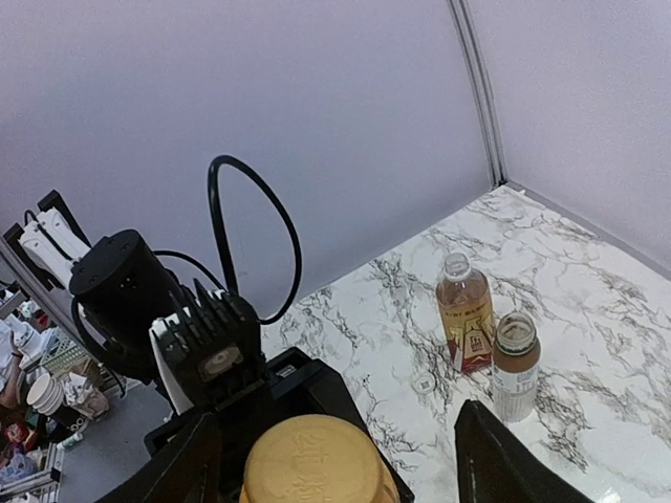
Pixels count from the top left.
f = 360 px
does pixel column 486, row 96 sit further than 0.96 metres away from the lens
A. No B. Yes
A

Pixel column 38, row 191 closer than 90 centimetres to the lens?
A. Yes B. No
A

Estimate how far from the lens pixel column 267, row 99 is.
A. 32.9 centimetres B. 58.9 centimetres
B

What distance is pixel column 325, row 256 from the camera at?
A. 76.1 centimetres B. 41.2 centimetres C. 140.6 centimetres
A

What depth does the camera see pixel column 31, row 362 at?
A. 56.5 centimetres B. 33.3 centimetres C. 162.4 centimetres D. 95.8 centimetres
D

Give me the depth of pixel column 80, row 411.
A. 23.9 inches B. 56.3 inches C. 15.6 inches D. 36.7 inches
A

